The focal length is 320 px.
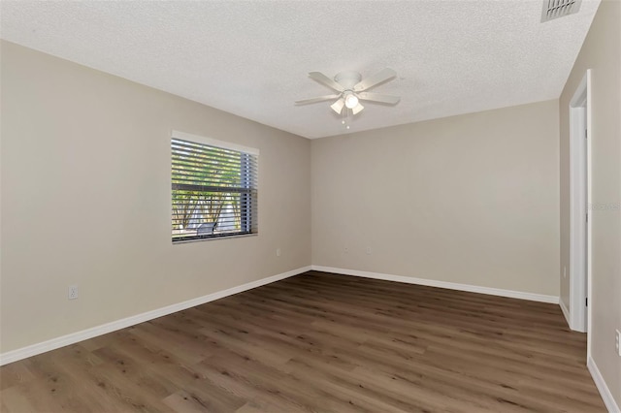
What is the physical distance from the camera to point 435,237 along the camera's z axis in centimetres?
485

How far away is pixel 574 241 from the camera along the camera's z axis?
10.2 feet

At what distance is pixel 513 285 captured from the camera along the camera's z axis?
167 inches

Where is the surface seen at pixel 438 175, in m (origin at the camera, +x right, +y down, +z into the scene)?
(1.92, -0.46, 4.82)

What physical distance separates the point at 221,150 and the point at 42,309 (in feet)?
8.49

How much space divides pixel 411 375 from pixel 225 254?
2887mm

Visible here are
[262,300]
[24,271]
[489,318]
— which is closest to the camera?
[24,271]

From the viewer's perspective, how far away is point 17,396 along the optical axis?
2.08 metres

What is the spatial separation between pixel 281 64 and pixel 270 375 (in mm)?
2622

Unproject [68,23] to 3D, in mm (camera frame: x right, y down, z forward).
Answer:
(-1760, -1329, 2328)

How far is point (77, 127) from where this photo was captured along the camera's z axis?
9.71 ft

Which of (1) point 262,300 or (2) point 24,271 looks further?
(1) point 262,300

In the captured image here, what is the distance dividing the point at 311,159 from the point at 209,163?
2.39 meters

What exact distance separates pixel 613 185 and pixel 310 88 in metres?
2.70

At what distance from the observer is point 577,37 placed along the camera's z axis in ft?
8.18

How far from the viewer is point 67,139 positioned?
9.50 ft

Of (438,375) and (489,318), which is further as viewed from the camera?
(489,318)

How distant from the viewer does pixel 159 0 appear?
2.06 m

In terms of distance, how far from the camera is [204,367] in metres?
2.43

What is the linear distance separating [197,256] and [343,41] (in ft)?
9.75

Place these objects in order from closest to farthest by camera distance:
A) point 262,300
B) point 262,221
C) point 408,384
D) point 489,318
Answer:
1. point 408,384
2. point 489,318
3. point 262,300
4. point 262,221

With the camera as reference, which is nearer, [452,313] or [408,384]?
[408,384]

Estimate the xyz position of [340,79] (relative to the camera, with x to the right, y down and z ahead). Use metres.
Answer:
(0.29, -1.27, 3.18)
